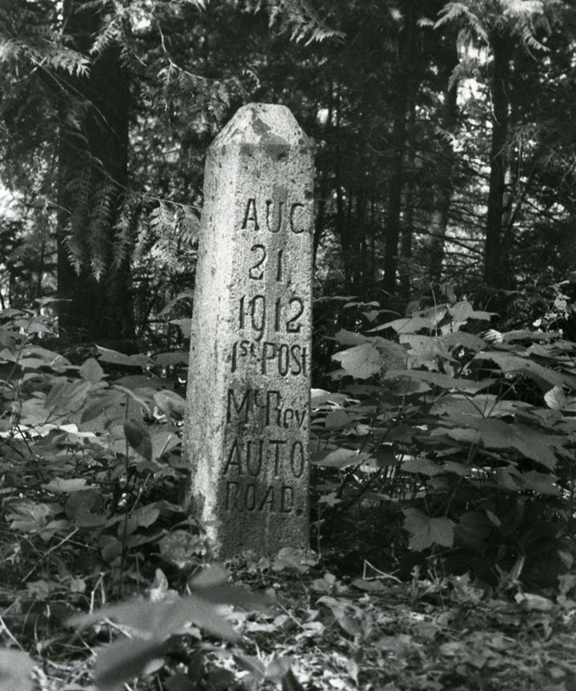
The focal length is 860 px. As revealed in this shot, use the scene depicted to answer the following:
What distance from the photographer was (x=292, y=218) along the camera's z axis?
3.79 meters

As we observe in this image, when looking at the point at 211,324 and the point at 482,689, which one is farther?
the point at 211,324

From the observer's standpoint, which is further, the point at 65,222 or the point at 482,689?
the point at 65,222

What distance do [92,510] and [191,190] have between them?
20.2 ft

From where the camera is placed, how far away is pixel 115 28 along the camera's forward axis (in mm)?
6914

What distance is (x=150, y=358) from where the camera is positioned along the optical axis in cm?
424

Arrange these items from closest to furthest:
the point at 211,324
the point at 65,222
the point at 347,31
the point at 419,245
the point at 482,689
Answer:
1. the point at 482,689
2. the point at 211,324
3. the point at 65,222
4. the point at 347,31
5. the point at 419,245

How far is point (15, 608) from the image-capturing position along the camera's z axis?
276 centimetres

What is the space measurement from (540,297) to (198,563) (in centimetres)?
571

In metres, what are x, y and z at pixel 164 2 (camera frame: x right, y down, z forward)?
(-1.05, -2.93, 7.32)

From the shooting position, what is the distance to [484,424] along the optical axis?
356cm

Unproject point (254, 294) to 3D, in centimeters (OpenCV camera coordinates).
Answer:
(-14, -22, 371)

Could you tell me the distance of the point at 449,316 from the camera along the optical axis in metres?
4.46

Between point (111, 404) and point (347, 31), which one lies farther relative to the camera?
point (347, 31)

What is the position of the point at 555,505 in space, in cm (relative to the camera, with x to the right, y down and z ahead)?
(127, 76, 408)

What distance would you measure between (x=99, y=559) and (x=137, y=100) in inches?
291

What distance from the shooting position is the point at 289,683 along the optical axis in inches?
93.8

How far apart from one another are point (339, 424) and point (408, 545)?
2.10ft

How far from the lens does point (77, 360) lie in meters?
7.38

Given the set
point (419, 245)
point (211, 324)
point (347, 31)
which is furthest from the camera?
point (419, 245)

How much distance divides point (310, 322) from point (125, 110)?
5525mm

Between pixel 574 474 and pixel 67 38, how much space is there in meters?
5.02

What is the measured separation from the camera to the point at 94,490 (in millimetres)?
3471
